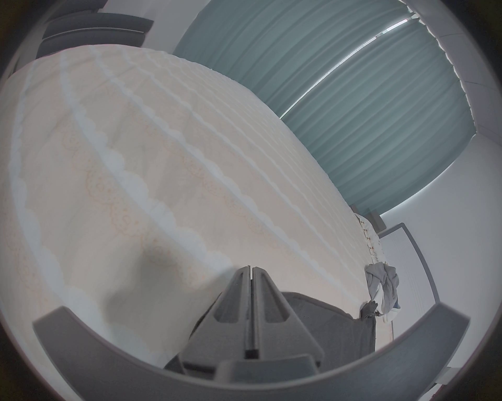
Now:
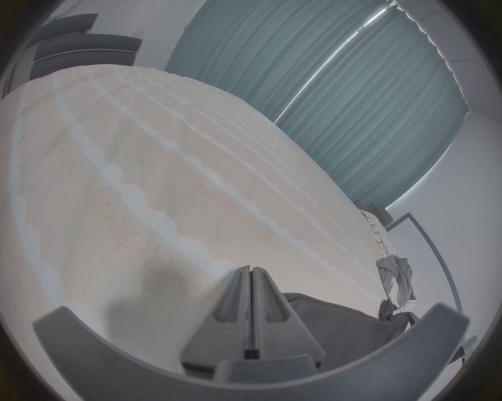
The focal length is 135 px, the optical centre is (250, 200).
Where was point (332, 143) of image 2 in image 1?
[336, 144]
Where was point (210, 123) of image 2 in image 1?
[216, 113]
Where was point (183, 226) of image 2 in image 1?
[182, 217]
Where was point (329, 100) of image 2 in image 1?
[337, 101]
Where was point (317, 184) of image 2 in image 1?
[316, 184]
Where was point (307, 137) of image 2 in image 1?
[310, 135]
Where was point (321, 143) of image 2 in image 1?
[324, 143]
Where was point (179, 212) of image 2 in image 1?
[178, 204]
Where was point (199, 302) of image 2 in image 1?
[192, 292]
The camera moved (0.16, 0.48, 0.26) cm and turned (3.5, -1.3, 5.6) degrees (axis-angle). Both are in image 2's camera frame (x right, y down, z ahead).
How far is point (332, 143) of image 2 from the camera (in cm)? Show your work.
In image 1: (336, 144)
Lens distortion: too large to triangulate
Depth by eye ≈ 116.5 cm
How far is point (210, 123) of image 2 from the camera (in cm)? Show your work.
In image 1: (216, 113)
Lens distortion: too large to triangulate
Depth by eye ≈ 23.8 cm
